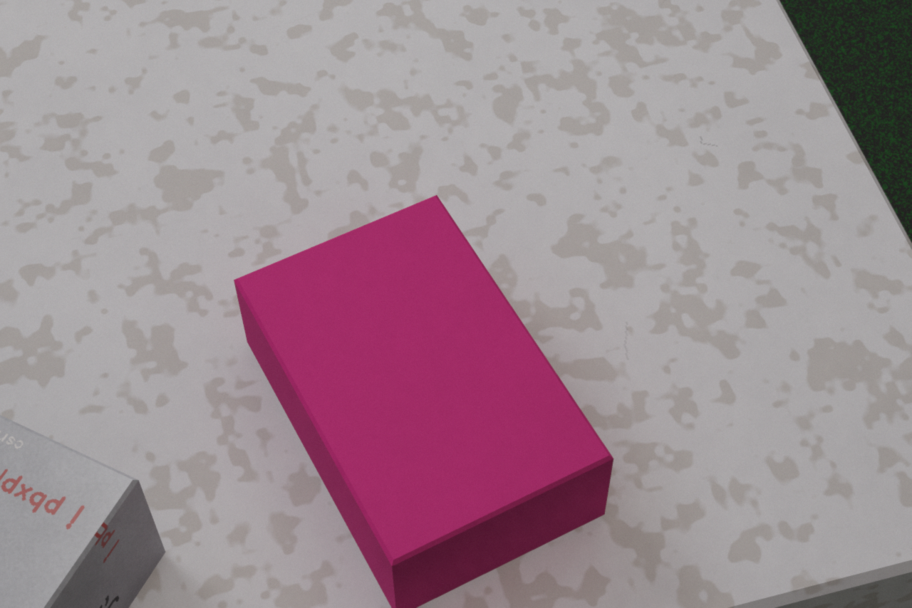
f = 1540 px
Which is at a greater distance from the camera, the surface at (134, 510) or the surface at (516, 21)?
(A) the surface at (516, 21)
(B) the surface at (134, 510)
A

Which one is farther, camera-wise: the surface at (474, 532) or the surface at (109, 347)?
(A) the surface at (474, 532)
(B) the surface at (109, 347)
B

does the camera sit more than 10 cm from the surface at (318, 416)
(A) No
(B) Yes
B

Tell me if the box at (422, 402) is nearer to the camera than 25 cm.
(A) No
(B) Yes
A

